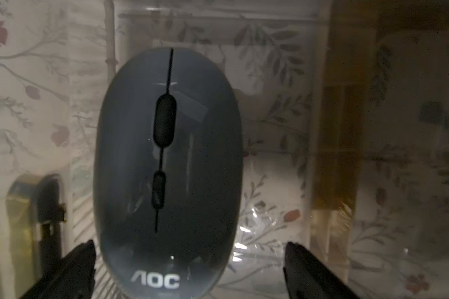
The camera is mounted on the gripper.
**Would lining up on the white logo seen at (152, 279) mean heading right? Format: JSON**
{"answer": false}

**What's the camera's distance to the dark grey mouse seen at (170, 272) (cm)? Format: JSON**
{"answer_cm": 7.8}

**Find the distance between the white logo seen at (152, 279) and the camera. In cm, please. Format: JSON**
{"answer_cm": 7.8}

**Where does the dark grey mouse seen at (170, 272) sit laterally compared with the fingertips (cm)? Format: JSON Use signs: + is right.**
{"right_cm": -0.8}

